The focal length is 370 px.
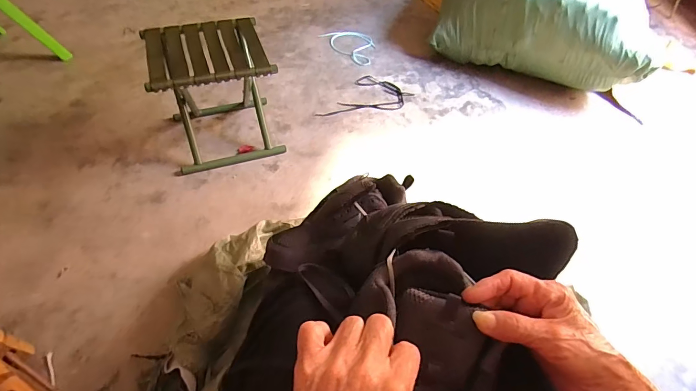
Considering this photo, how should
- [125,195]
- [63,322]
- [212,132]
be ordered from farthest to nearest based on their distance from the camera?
[212,132] > [125,195] > [63,322]

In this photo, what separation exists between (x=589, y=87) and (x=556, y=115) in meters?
0.161

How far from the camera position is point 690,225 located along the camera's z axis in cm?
114.6

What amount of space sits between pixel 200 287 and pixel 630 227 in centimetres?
127.9

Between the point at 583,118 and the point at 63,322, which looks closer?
the point at 63,322

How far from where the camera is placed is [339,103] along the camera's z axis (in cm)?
131.9

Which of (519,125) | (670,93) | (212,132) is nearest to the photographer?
(212,132)

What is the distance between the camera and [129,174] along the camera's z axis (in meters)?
1.065

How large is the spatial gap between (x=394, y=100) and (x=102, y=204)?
3.186 feet

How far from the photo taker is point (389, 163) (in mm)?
1167

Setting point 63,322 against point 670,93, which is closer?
point 63,322

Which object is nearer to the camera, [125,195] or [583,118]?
[125,195]

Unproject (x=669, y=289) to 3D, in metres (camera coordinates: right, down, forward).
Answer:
(0.923, 0.270, 1.062)

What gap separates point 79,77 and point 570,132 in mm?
1766

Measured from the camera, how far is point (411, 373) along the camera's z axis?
0.832 ft

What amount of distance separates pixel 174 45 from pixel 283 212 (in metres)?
0.522

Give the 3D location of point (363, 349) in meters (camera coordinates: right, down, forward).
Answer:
(0.010, 0.107, 0.257)

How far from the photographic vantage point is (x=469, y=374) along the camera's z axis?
30.0 centimetres

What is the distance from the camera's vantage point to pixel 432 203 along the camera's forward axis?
483mm

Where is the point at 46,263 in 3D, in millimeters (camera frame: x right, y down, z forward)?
(-722, 163, 883)

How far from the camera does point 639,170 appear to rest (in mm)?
1256

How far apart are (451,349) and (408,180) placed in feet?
1.171

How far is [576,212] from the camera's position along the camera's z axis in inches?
47.18
